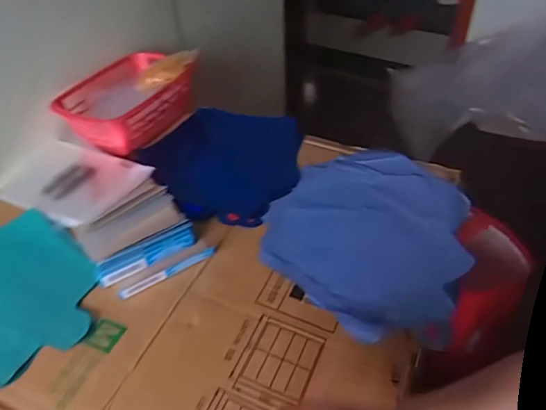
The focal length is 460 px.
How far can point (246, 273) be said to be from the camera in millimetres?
554

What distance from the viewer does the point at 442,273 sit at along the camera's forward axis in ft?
1.810

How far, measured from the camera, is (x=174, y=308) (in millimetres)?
513

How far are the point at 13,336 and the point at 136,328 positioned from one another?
129 mm

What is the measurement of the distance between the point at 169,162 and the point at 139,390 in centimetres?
40.0

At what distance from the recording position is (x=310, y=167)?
69.5 cm

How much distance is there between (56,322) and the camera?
49.8 centimetres

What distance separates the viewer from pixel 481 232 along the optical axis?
890 mm

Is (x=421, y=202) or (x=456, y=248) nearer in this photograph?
(x=456, y=248)

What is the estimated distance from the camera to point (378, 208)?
62.8 centimetres

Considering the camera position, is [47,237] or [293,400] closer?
[293,400]

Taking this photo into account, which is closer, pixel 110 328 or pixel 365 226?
pixel 110 328

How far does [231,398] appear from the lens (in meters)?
0.439

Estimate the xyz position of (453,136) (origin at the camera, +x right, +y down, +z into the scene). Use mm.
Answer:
(894, -338, 2288)

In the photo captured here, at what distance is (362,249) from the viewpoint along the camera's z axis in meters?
0.571

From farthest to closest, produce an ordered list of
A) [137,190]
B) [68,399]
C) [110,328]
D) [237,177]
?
[237,177]
[137,190]
[110,328]
[68,399]

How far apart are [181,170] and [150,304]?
0.988 feet

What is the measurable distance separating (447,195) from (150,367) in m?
0.447

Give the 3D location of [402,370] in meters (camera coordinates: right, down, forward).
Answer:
(0.131, 0.167, 0.468)

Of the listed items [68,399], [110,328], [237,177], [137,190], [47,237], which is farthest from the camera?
[237,177]

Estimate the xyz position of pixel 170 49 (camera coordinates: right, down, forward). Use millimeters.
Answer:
(-222, -336, 1002)

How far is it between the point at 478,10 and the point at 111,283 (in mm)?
2386

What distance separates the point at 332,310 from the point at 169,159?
39.0cm
